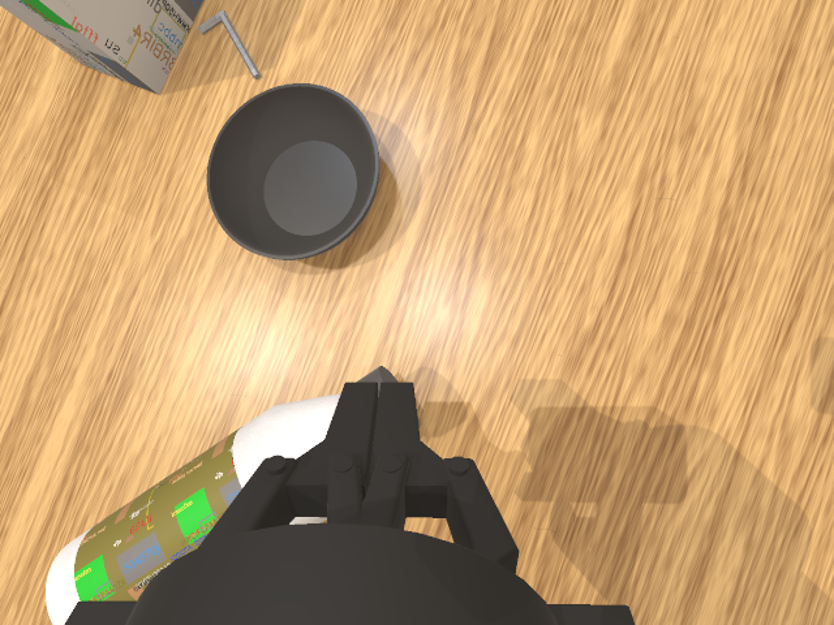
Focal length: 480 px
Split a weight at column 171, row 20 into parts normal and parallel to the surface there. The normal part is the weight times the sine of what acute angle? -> 0°
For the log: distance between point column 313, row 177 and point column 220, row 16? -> 10.8 centimeters
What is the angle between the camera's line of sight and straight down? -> 11°
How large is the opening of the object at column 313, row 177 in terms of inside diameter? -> 8.0 centimeters
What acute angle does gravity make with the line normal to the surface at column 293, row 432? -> 34°
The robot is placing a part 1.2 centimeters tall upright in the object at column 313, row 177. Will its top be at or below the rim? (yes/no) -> yes
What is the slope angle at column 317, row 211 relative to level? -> 0°
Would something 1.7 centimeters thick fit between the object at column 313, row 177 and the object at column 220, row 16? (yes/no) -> yes
